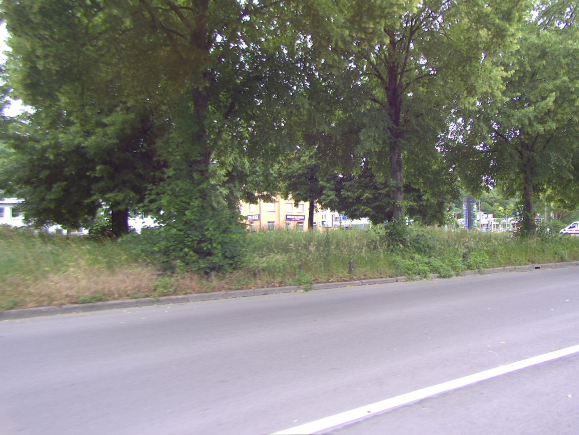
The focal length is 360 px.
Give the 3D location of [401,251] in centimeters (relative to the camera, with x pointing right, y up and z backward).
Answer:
(377, -111, -1182)

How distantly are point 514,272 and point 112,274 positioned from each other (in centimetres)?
1146

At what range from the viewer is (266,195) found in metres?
25.7

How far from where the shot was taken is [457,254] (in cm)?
1225

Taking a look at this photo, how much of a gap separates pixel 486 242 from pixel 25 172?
17.7 m

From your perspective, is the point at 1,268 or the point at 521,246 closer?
the point at 1,268

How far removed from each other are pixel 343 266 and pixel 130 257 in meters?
5.58

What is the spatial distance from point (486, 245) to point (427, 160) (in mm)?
6151

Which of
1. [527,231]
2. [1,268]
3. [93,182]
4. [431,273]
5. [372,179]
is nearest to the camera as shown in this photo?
[1,268]

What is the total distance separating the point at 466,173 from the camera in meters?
18.4

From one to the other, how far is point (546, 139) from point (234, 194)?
17913mm

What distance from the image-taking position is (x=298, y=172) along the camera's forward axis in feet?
97.0

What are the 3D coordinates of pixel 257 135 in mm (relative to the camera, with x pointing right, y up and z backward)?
(-893, 2211, -10070)

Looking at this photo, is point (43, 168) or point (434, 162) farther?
point (434, 162)

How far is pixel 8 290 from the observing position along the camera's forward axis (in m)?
6.28

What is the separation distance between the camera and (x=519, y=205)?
16460mm

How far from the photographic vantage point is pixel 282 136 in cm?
1012

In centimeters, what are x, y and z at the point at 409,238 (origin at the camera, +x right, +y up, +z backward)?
(433, -71, -1266)

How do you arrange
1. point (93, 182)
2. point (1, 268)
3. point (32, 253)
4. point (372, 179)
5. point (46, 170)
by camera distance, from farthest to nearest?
1. point (372, 179)
2. point (93, 182)
3. point (46, 170)
4. point (32, 253)
5. point (1, 268)

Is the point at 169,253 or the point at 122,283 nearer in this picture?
the point at 122,283

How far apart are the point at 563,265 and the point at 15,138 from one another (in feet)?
65.6

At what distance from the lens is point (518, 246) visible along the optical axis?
13.6 metres

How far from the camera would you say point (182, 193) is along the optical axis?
904cm
